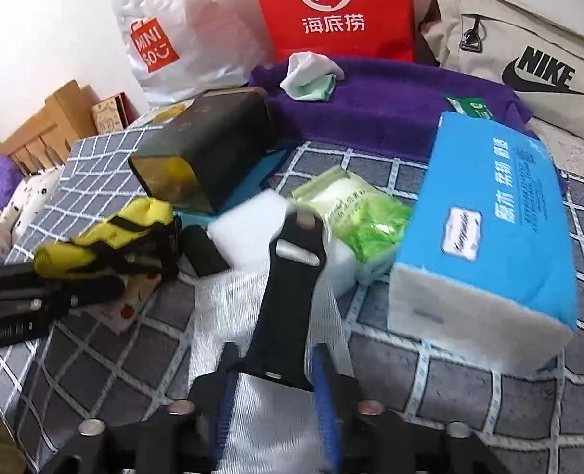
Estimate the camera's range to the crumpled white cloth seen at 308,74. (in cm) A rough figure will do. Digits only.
34

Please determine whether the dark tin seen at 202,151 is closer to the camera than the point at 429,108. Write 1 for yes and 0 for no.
1

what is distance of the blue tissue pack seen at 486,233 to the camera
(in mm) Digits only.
104

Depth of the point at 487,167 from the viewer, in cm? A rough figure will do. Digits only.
13

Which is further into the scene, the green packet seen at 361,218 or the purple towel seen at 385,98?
purple towel

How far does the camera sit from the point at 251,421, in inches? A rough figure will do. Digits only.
5

